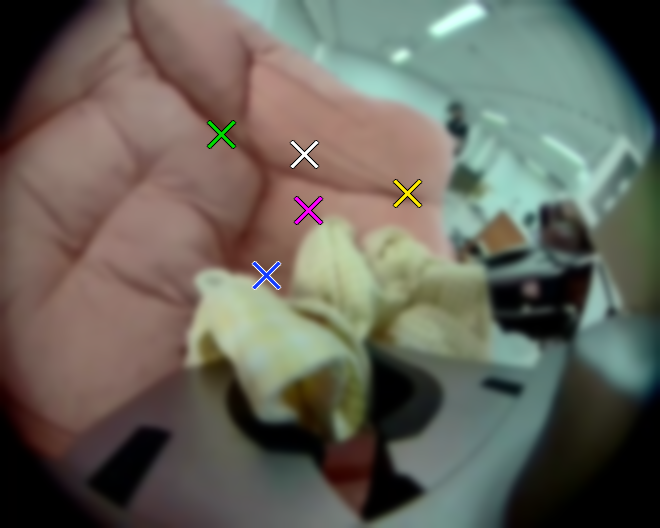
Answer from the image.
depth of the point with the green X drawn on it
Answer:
~16.1 centimetres
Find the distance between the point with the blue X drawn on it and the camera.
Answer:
~19.9 centimetres
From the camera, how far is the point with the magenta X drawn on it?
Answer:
~23.3 centimetres
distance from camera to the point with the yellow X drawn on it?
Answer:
~26.4 centimetres
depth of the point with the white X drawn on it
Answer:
~21.2 centimetres
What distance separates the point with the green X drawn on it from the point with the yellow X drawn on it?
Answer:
~32.8 centimetres
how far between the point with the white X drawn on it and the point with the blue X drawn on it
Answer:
~19.2 centimetres
